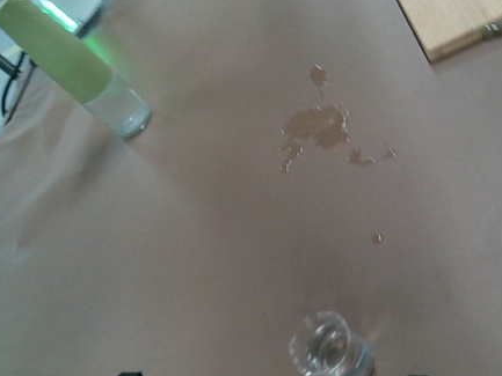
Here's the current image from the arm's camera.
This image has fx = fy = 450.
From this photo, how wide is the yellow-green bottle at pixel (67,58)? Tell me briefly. Somewhere near 67 mm.
